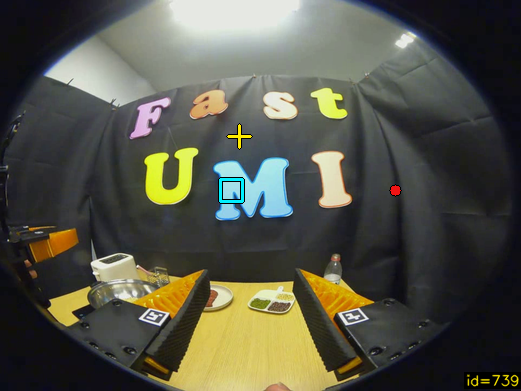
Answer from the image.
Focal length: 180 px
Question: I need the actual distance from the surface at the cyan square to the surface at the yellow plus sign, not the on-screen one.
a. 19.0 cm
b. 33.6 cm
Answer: b

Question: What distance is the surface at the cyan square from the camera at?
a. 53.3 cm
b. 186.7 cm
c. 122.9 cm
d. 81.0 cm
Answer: d

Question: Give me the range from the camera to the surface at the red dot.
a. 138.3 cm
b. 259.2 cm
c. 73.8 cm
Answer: c

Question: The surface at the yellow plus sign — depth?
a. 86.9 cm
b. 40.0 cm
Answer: a

